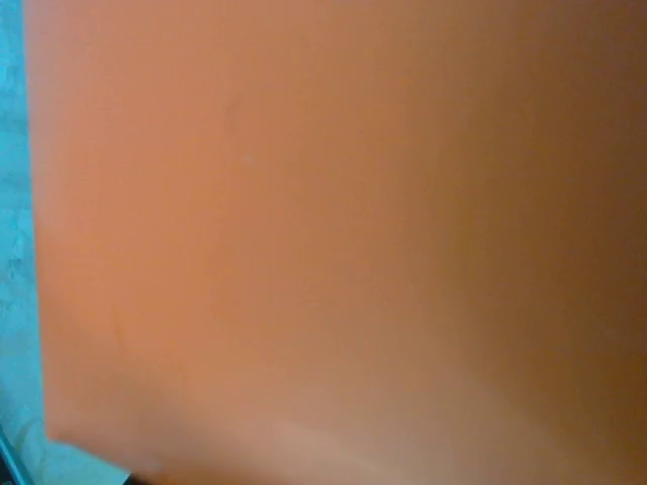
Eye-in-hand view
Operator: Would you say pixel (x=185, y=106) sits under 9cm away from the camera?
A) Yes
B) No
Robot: B
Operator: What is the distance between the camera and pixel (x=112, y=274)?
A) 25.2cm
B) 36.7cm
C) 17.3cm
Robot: C
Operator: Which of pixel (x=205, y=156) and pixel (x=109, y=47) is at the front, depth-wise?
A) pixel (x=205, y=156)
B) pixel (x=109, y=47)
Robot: A
